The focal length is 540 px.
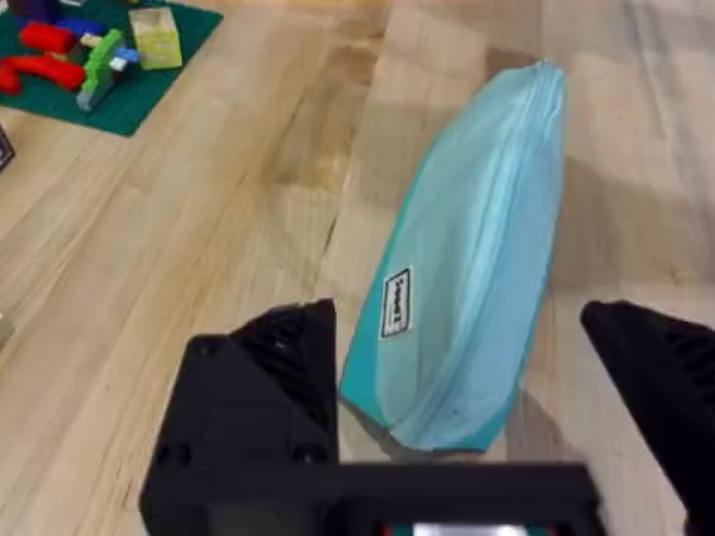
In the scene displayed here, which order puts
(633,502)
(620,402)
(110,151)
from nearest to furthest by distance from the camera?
1. (633,502)
2. (620,402)
3. (110,151)

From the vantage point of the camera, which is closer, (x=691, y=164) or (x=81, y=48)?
(x=81, y=48)

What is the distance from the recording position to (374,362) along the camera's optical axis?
24.2 cm

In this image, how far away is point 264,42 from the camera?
439 millimetres

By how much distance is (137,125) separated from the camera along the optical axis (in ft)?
1.203

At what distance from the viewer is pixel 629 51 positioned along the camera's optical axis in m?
0.487

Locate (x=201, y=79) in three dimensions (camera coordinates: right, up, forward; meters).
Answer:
(-0.116, 0.141, 0.403)

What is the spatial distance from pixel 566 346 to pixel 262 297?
0.168 metres

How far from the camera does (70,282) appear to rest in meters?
0.290

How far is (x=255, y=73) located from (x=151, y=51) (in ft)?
0.249

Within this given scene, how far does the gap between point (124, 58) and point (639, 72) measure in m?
0.412

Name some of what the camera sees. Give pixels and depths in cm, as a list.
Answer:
- bag (477, 283): 19.9 cm

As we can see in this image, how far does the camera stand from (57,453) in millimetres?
237

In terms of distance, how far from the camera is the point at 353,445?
0.254 metres

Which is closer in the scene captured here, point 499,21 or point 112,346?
point 112,346

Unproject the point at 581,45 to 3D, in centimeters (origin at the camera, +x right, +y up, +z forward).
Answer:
(19.6, 19.5, 48.4)

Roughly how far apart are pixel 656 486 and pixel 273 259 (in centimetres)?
22.4

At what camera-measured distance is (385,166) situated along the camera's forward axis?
369 mm
